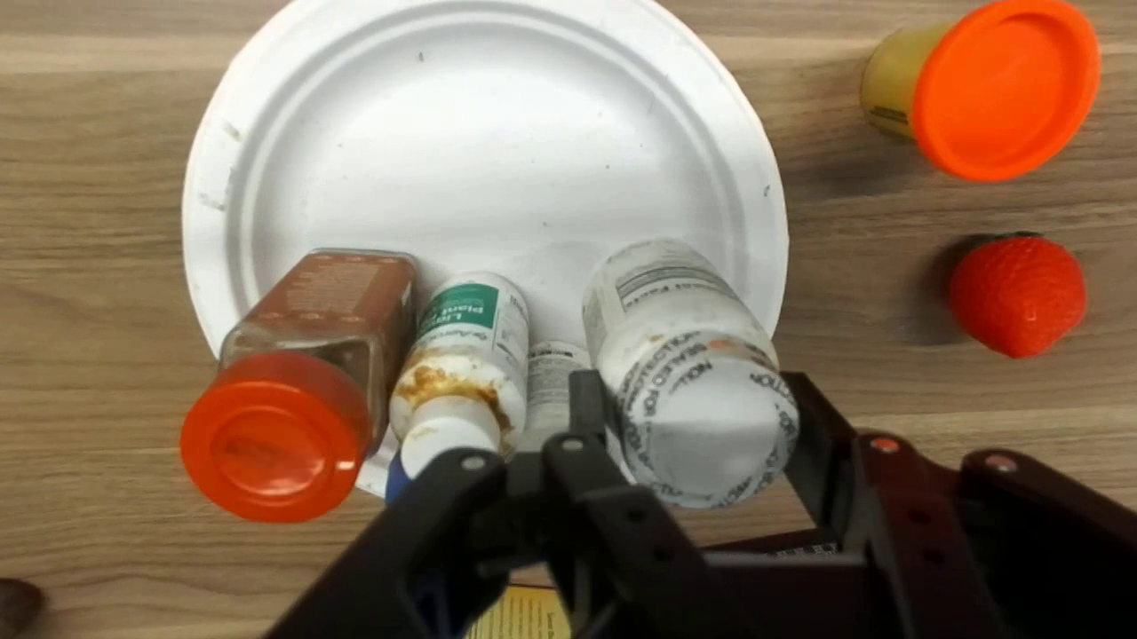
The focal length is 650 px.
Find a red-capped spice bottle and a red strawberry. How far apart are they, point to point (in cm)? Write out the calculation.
Red-capped spice bottle: pixel (297, 391), depth: about 15.8 cm
Red strawberry: pixel (1020, 296), depth: about 23.4 cm
Offset in the image plane: about 22.9 cm
Depth offset = 23.4 - 15.8 = 7.6 cm
Total distance = sqrt(offset in the image plane^2 + depth offset^2) = sqrt(22.9^2 + 7.6^2) = 24.1 cm
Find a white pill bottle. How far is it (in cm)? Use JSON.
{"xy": [680, 363], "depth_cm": 14.0}
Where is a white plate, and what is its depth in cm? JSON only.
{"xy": [480, 169], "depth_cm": 24.1}
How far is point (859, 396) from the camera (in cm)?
29.3
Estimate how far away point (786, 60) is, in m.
0.234
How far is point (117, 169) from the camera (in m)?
0.236
